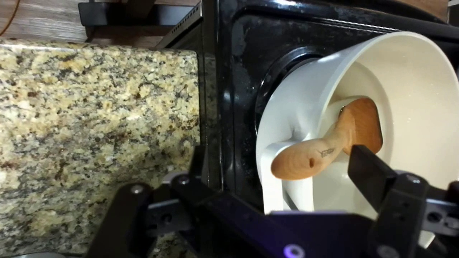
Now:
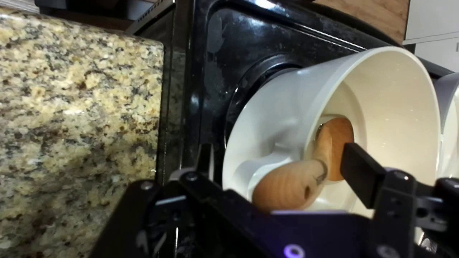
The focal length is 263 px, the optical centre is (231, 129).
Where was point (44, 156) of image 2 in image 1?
[116, 154]
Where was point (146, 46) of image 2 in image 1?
[183, 57]
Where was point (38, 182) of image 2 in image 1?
[114, 174]
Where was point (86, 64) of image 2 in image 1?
[139, 78]
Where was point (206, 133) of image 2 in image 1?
[238, 124]
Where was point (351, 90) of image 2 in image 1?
[371, 71]
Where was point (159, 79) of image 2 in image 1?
[195, 82]
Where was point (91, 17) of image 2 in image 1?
[128, 28]
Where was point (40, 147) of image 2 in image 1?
[113, 147]
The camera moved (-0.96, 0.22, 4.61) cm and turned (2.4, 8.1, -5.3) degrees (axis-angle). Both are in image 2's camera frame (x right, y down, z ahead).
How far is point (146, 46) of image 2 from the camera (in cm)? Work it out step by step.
In image 1: (183, 57)
Lens distortion: small
With the camera's turn undone = (183, 57) rotated by (-2.4, -8.1, 5.3) degrees = (151, 60)
Disparity in y = 60 - 46 = 14 px
Pixels from centre = 60 - 129 = -69 px
Depth = (focal length * move down - pixels from centre * move ahead) / disparity = (263 * 0.22 - (-69) * 4.61) / 14 = (57.86 - (-318.09)) / 14 = 375.95 / 14 = 26.9 cm
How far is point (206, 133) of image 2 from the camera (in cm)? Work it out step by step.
In image 1: (238, 124)
Lens distortion: small
With the camera's turn undone = (238, 124) rotated by (-2.4, -8.1, 5.3) degrees = (201, 134)
Disparity in x = 201 - 206 = -5 px, too small to triangulate
Estimated depth ~ 26.0 cm
